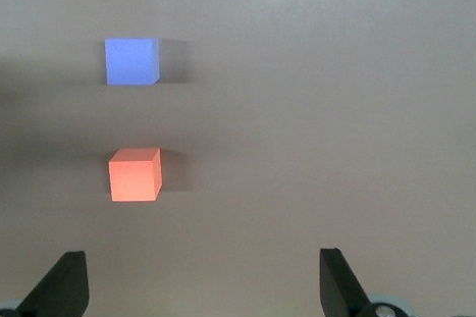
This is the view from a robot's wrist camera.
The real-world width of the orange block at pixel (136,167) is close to 7.2 cm.
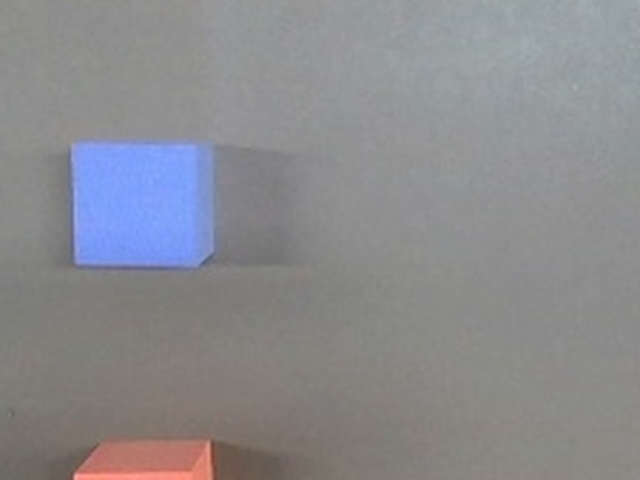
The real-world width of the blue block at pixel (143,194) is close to 6.6 cm.
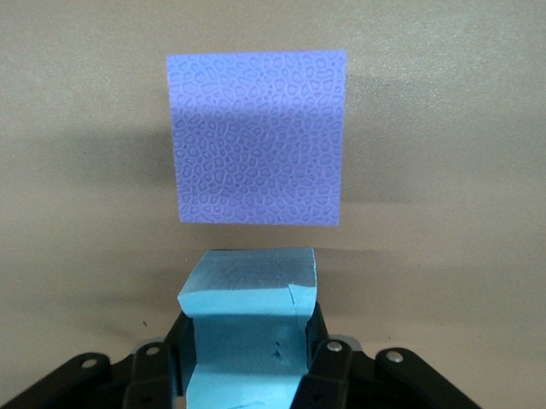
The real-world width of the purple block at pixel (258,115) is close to 5.8 cm.
